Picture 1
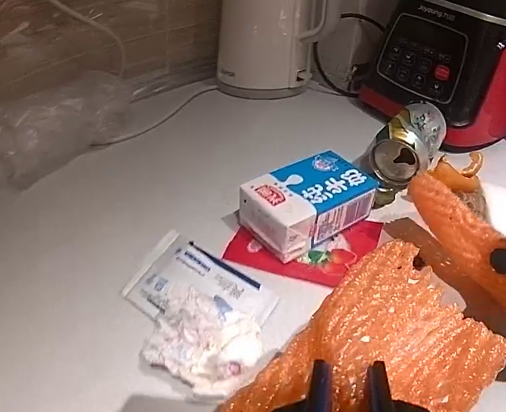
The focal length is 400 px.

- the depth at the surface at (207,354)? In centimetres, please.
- approximately 23.0 cm
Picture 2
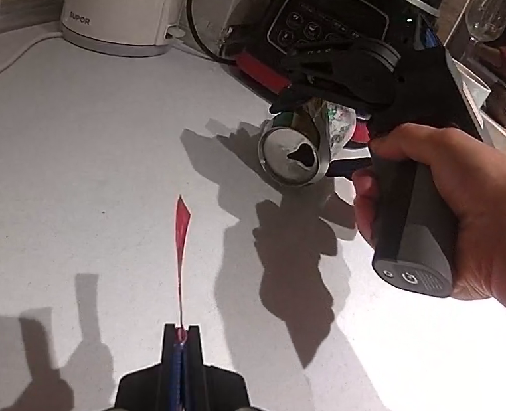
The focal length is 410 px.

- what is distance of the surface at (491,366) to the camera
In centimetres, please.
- approximately 30.2 cm
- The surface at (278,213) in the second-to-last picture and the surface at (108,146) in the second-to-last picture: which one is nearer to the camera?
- the surface at (278,213) in the second-to-last picture
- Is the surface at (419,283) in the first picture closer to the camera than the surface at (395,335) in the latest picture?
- yes
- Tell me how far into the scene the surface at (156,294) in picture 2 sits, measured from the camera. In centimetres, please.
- approximately 22.8 cm
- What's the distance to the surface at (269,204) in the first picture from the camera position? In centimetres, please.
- approximately 31.6 cm
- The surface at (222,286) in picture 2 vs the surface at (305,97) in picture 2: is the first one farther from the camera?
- no
